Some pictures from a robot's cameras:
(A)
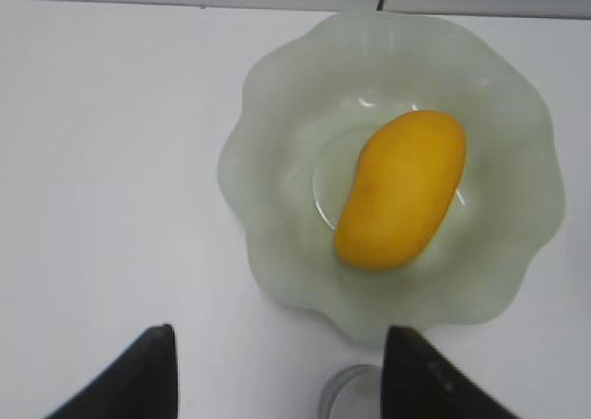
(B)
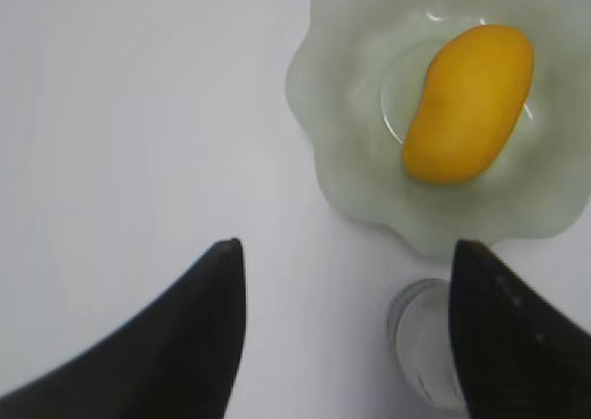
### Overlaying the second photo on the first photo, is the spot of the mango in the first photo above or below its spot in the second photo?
Below

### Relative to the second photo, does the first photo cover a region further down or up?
Up

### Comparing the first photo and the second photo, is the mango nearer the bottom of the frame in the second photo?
No

